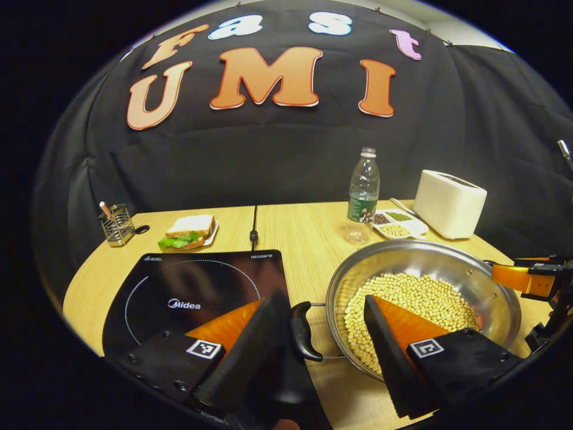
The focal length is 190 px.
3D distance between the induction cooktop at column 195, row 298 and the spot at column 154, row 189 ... 64.1 centimetres
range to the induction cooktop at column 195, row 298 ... 21.1 centimetres
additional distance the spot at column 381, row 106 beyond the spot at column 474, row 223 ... 18.9 centimetres
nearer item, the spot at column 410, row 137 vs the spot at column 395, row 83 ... the spot at column 395, row 83
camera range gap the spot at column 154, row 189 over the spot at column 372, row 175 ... 29.4 centimetres
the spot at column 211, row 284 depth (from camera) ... 23.9 centimetres
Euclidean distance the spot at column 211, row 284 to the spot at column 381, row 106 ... 75.3 centimetres
